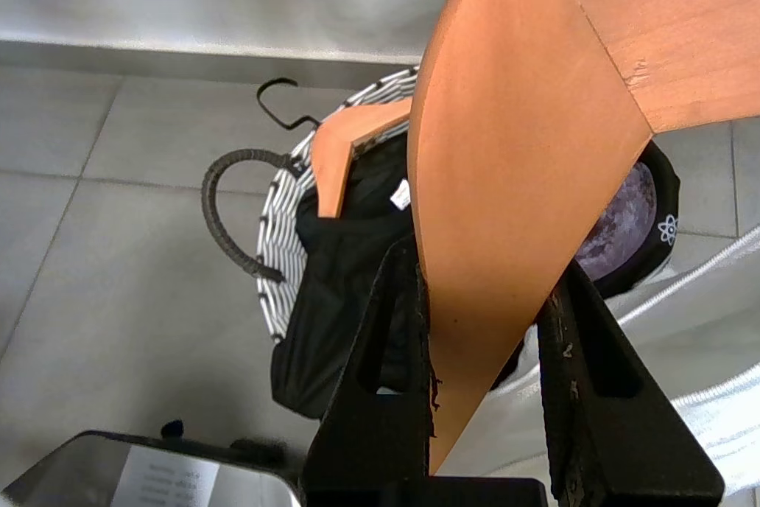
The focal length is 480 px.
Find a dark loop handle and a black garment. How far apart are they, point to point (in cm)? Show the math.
Dark loop handle: at (230, 251), depth ≈ 43.4 cm
Black garment: at (345, 242), depth ≈ 44.2 cm
Gap in the image plane ≈ 10.3 cm
Depth gap = 44.2 - 43.4 = 0.8 cm
Distance = √(gap in the image plane² + depth gap²) = √(10.3² + 0.8²) = 10.3 cm
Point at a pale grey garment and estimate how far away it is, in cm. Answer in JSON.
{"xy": [619, 233], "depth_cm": 37.1}
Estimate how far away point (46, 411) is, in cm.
76.8
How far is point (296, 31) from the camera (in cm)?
80.9
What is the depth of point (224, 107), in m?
0.925
